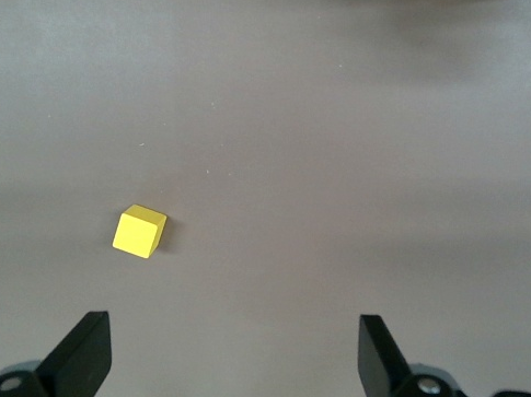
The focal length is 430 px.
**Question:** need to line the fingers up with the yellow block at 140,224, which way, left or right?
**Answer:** left

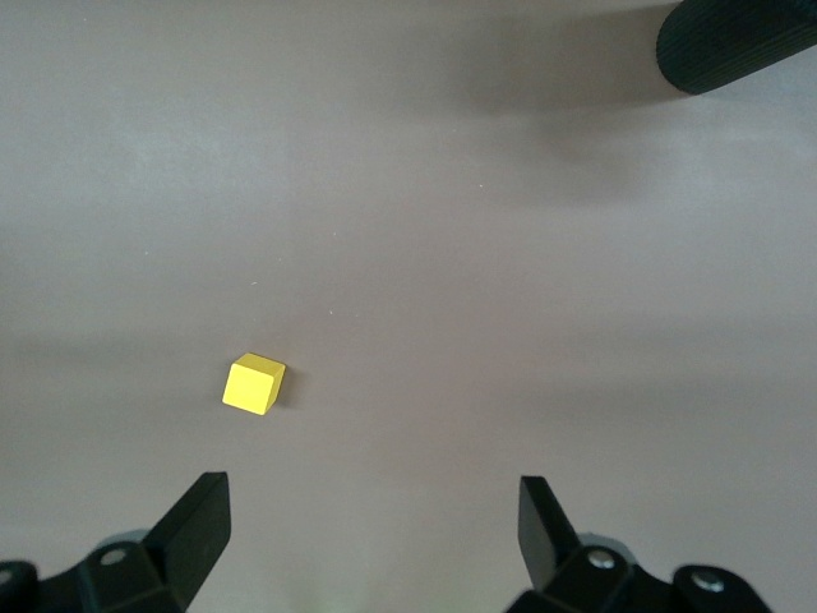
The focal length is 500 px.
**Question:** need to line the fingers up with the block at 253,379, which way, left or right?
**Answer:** left

